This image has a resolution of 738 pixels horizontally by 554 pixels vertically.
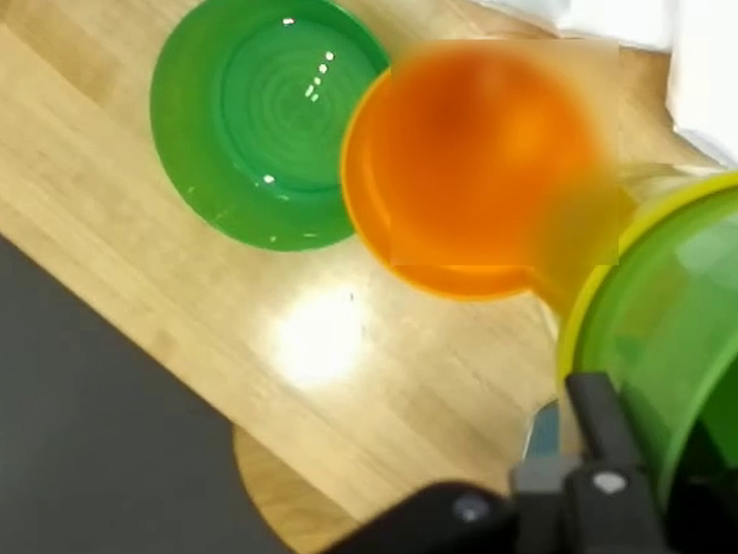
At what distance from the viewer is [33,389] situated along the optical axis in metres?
1.833

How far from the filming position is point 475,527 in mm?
112

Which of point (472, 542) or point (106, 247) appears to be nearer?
point (472, 542)

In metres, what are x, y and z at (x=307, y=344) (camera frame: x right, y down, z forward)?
(-0.033, 0.037, 0.528)

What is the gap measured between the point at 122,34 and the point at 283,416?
217 millimetres

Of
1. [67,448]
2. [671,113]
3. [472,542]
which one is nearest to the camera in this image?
[472,542]

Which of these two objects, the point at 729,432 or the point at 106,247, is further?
the point at 106,247

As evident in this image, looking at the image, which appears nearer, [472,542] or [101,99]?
[472,542]

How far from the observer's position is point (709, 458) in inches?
5.26

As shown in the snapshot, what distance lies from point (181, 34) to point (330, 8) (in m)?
0.066

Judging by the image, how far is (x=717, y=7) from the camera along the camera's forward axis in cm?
41.4

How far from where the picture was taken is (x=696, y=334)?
140 millimetres

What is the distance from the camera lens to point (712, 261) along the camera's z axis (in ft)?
0.505

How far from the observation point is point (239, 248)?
0.519 metres

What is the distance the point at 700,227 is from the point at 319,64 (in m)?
0.326

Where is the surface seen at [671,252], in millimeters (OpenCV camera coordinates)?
(55, -4, 170)

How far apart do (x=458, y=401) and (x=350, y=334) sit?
0.069m

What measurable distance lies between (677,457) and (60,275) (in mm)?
467

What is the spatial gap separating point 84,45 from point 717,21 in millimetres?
304

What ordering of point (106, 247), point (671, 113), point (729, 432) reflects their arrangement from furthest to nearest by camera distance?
point (106, 247), point (671, 113), point (729, 432)

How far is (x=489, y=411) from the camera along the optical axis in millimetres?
517

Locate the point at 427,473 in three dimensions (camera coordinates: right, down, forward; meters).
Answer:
(0.034, 0.112, 0.539)

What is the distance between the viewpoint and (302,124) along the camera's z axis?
48.6 centimetres
